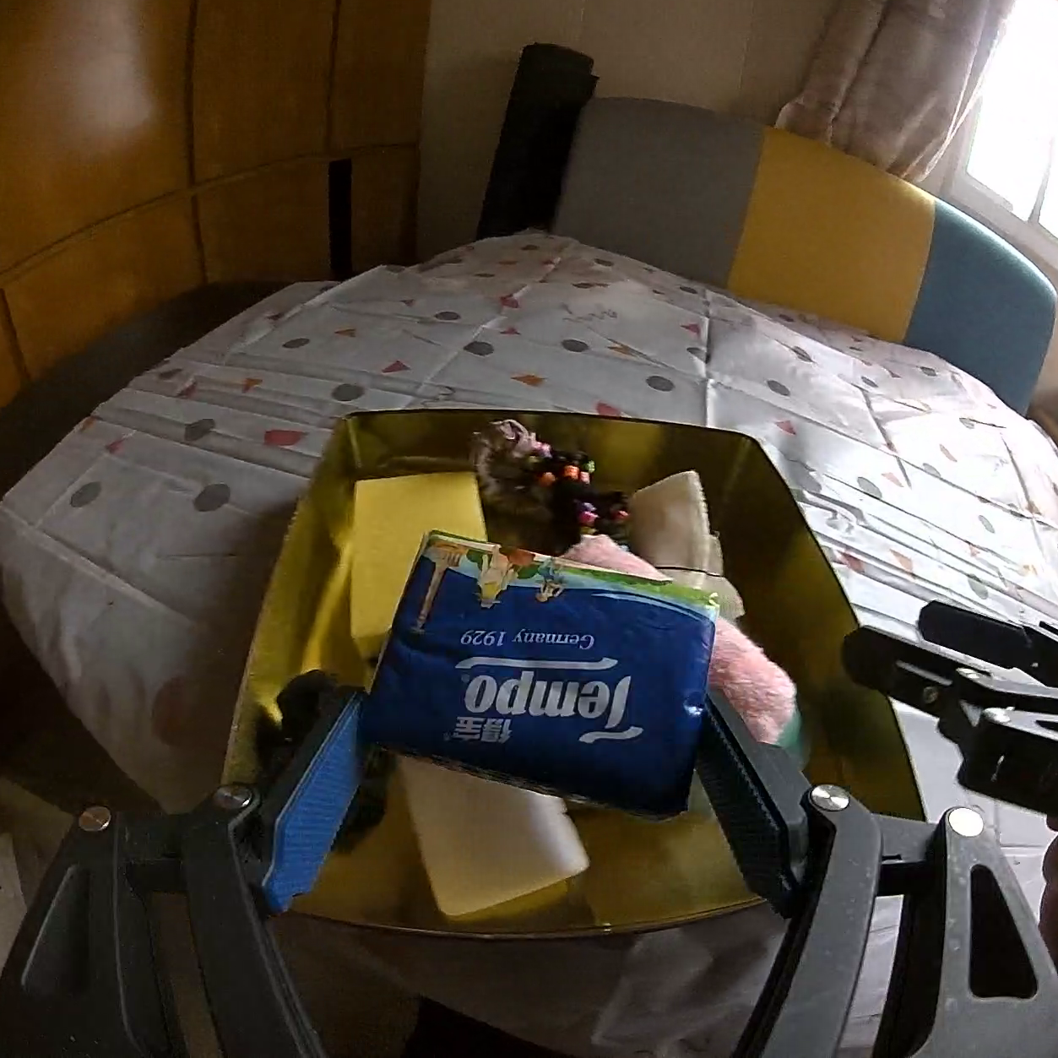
How far should the jaws open to grab the blue Tempo tissue pack? No need to be exact. Answer: 7cm
Compare the depth of the gold tray and the blue Tempo tissue pack. Which is farther? Answer: the gold tray
Where along the depth axis is the pink towel, counting from the camera? No need to be exact. Answer: 18cm
Between the blue Tempo tissue pack at (533, 670) and the pink towel at (744, 675), how far is it? No need to be exact. Answer: 12cm
